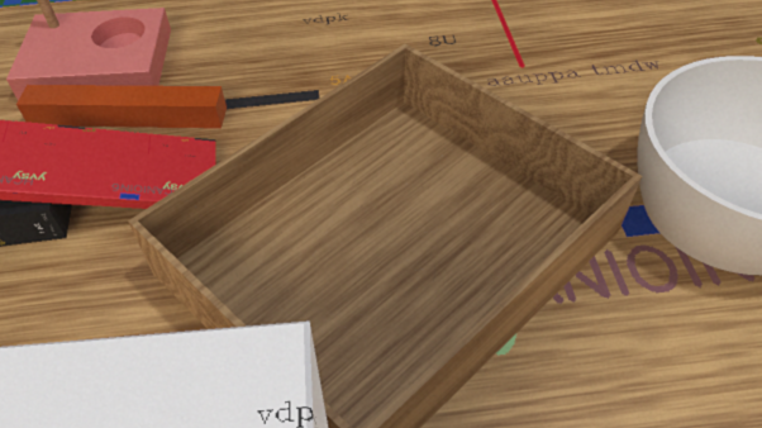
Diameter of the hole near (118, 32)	3cm
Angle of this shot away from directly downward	41°
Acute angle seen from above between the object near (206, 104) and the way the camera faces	87°
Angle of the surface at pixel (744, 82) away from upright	8°
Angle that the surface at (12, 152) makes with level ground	16°
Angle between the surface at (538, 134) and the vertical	0°
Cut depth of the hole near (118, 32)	1cm
